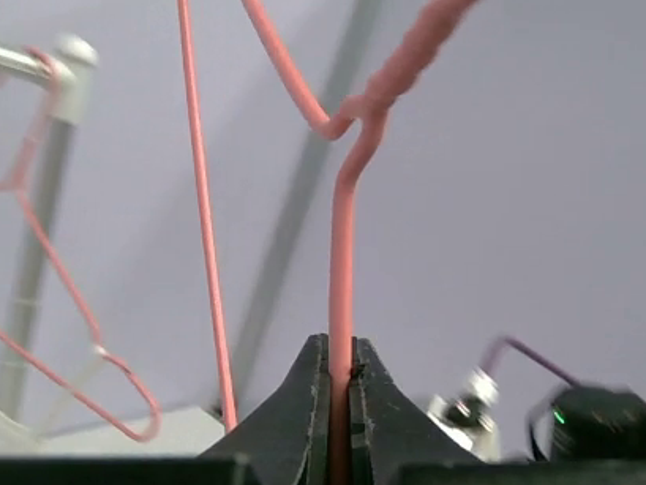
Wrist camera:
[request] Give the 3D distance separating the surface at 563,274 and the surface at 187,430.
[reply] approximately 25.9 inches
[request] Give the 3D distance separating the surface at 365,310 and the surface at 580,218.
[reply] approximately 14.7 inches
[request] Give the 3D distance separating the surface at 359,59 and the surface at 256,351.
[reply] approximately 22.0 inches
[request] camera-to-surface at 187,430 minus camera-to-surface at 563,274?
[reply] approximately 7.4 inches
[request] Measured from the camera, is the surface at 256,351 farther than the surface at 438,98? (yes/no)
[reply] yes
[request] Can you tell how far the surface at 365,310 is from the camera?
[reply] approximately 40.5 inches
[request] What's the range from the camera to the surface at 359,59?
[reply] approximately 42.3 inches
